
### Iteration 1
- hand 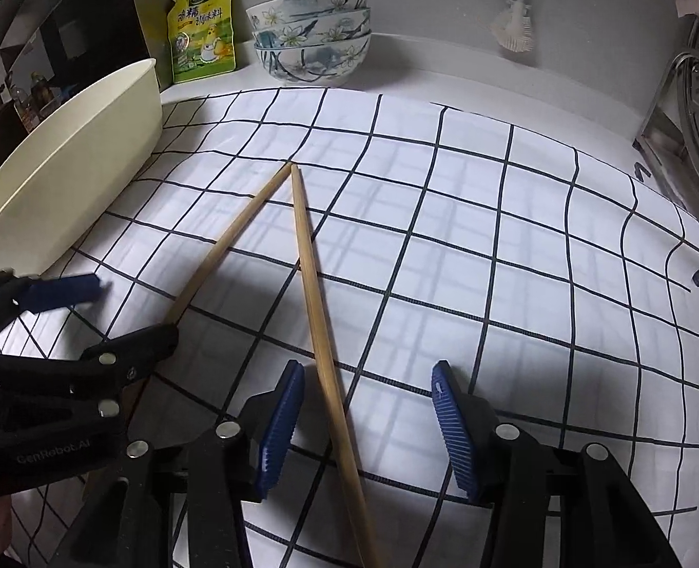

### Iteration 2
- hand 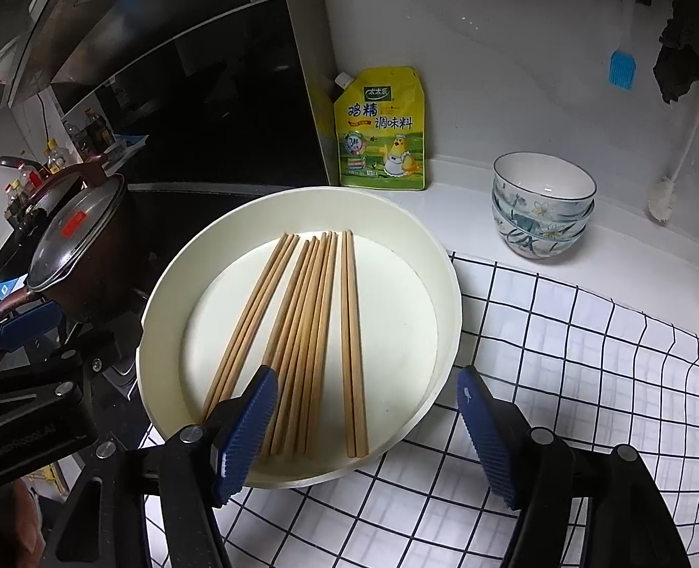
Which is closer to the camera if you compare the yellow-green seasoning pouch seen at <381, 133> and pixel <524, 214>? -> pixel <524, 214>
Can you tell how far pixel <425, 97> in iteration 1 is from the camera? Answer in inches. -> 10.3 in
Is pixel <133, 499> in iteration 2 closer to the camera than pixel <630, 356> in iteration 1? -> yes
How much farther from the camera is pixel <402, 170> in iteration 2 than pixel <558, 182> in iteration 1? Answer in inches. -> 9.7 in
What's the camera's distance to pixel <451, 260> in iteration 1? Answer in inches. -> 6.0 in
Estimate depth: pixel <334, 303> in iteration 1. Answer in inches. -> 5.6 in
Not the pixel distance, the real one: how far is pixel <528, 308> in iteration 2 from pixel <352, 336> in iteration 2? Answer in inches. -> 7.0 in
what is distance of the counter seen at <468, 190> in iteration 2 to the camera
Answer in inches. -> 16.4 in
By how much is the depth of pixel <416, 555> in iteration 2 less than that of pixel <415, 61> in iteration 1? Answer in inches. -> 5.0 in
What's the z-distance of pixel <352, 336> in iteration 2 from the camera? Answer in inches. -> 10.7 in
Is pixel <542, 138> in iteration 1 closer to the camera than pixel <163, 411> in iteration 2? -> yes
